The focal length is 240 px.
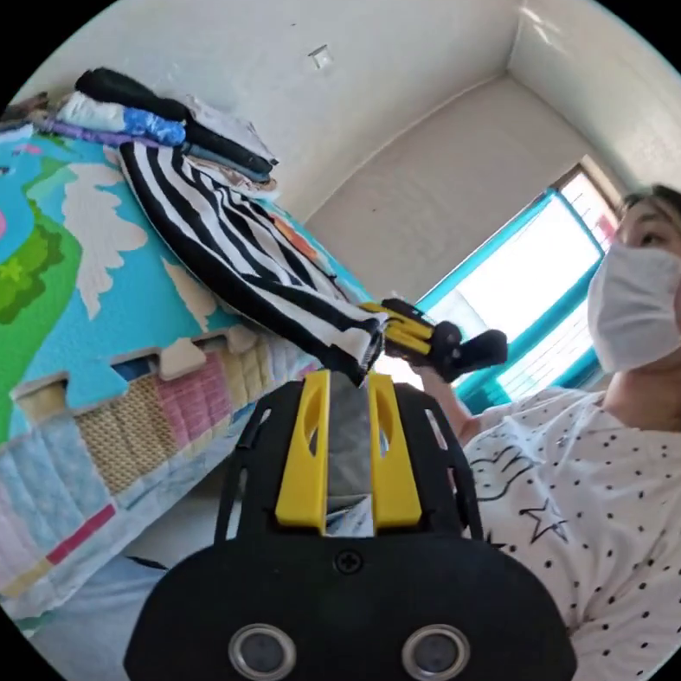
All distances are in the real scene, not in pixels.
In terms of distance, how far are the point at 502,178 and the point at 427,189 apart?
67.8 centimetres

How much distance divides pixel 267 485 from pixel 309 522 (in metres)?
0.02

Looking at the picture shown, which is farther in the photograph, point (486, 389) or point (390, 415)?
point (486, 389)

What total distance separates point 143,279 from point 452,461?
0.847ft

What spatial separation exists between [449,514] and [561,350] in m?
2.85

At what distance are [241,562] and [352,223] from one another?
230.3cm

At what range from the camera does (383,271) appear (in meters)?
2.06

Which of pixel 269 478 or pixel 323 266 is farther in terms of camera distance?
pixel 323 266

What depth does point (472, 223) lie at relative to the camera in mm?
1735

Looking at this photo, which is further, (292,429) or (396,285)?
(396,285)

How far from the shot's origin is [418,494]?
0.06 m

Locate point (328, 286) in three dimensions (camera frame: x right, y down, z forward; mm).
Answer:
(-32, -141, 635)

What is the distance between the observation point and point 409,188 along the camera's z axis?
1.84 meters

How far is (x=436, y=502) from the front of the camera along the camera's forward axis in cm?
5.7

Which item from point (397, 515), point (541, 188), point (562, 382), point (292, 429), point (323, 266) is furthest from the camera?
point (562, 382)

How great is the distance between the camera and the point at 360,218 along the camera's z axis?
202.9 cm

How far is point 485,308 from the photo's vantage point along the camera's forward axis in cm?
205.5

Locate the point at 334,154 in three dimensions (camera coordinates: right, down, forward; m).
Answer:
(-0.066, -1.448, 1.608)

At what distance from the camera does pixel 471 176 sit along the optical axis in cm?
164.3

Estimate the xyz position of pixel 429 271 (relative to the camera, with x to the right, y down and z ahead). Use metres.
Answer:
(0.740, -0.597, 1.941)

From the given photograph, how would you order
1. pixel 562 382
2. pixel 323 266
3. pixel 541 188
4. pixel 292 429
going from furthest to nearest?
pixel 562 382 > pixel 541 188 > pixel 323 266 > pixel 292 429

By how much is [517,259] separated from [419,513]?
2549 mm

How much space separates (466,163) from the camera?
5.346ft
